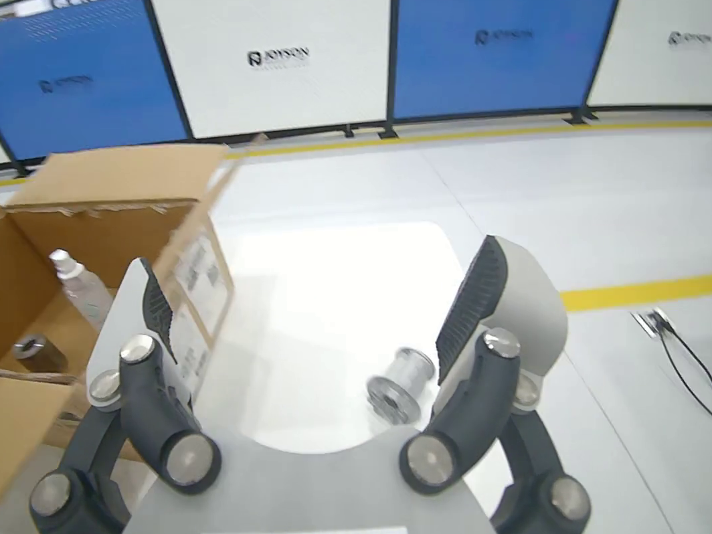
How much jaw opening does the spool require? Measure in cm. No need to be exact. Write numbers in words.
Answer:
five centimetres
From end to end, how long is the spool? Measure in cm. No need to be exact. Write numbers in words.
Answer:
seven centimetres
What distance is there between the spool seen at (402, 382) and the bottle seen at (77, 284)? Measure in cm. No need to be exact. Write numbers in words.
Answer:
thirty-seven centimetres
